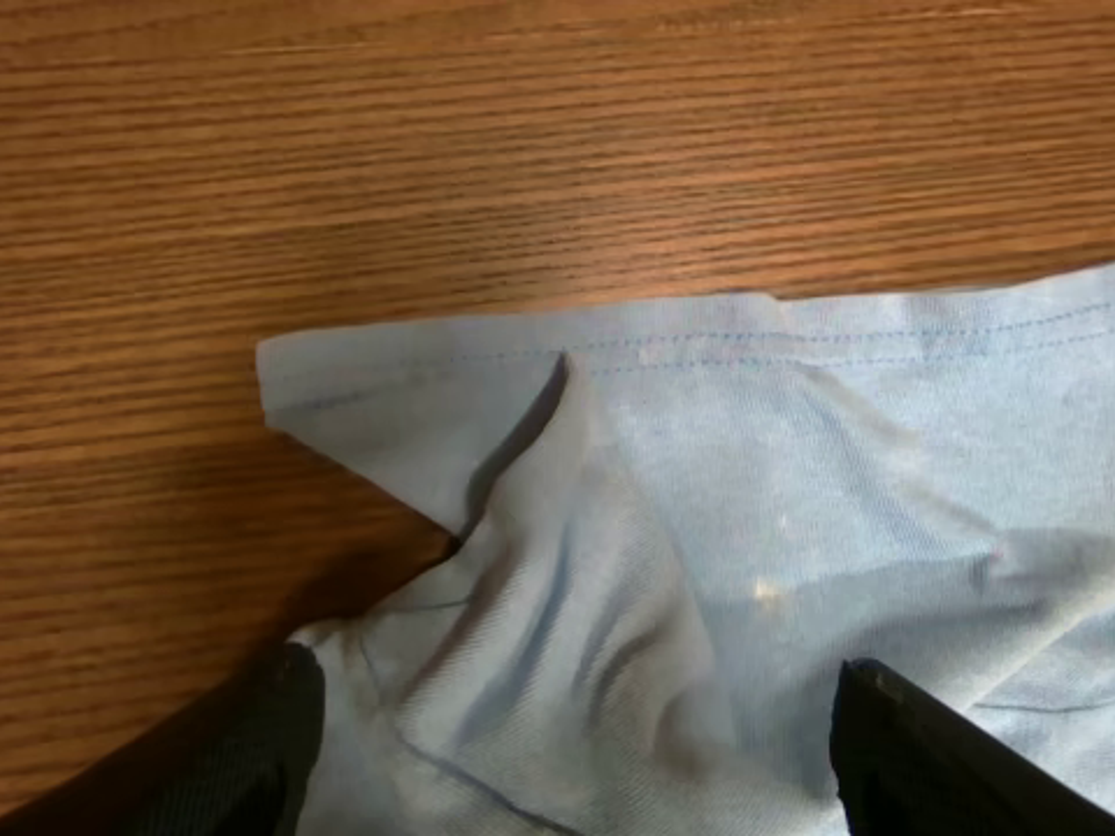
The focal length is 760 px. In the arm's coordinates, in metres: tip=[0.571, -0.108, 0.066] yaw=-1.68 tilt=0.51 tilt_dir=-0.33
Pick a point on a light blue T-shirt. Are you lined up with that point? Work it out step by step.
Light blue T-shirt: at (763, 488)
Where the gripper would land: (540, 587)
Offset right in the picture ≈ 0.050 m
Offset up in the picture ≈ 0.022 m
Picture right, in the arm's axes = (cos(yaw), sin(yaw)) = (cos(-1.68), sin(-1.68)) = (-0.109, -0.994)
Picture up, in the arm's axes = (-sin(yaw), cos(yaw)) = (0.994, -0.109)
Move = offset right × picture right + offset up × picture up = 0.050 × (-0.109, -0.994) + 0.022 × (0.994, -0.109) = (0.016, -0.052) m
Goal = tip + move = (0.571, -0.108) + (0.016, -0.052) = (0.587, -0.160) m
Distance to move = √(0.016² + (-0.052)²) = 0.054 m
Lined up (within 0.02 m)? 0.054 ≥ 0.02, so no
